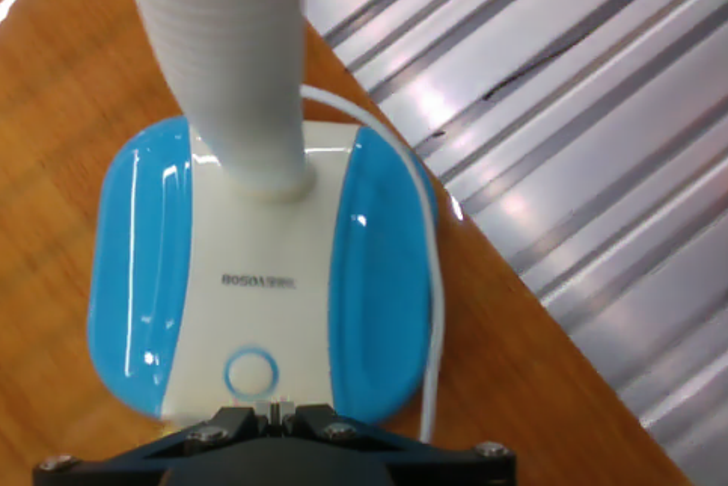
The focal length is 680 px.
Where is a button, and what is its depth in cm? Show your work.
Position in the image: (250, 367)
Endpoints: (225, 374), (276, 374)
Apparent size = 276 - 225 = 51 px
Physical size ~ 2.5 cm
Depth = focal length * physical size / apparent size = 680 * 2.5 / 51 = 33.3 cm
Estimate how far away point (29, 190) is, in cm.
37.0
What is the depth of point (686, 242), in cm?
35.8
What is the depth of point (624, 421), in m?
0.350
